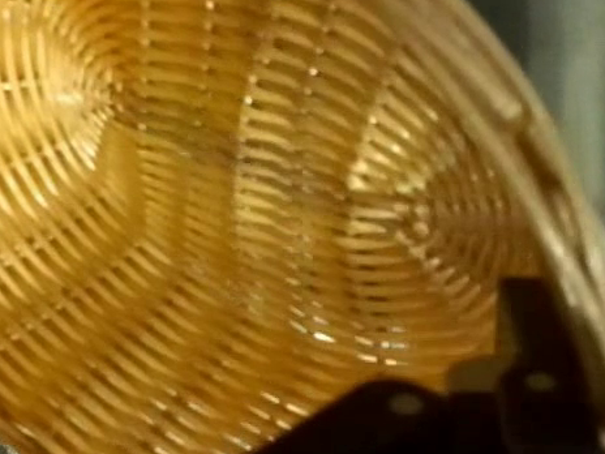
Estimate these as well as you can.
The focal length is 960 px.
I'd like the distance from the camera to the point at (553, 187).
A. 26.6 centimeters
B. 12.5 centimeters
B
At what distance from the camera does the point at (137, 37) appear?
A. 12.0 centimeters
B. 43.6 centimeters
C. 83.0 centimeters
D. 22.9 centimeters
D
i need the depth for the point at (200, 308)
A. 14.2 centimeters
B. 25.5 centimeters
B
